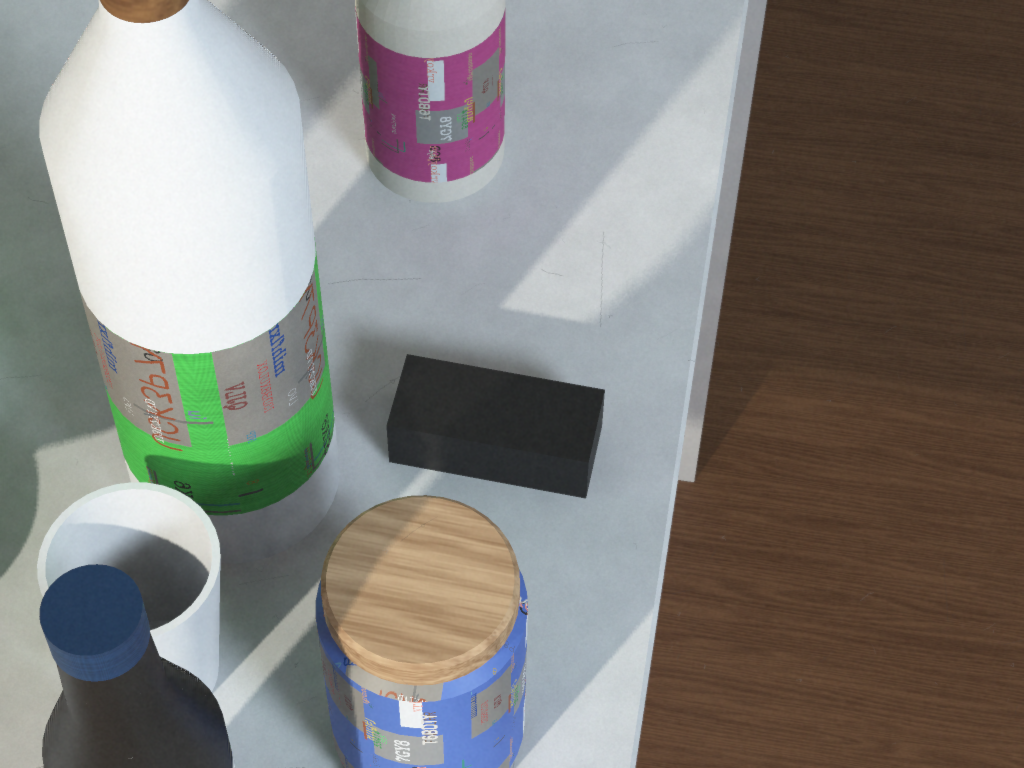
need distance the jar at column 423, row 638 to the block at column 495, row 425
17.6 centimetres.
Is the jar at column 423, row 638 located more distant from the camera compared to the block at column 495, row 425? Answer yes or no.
No.
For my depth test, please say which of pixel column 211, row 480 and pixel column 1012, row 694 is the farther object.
Pixel column 1012, row 694.
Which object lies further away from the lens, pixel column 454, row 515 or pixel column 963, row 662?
Pixel column 963, row 662.
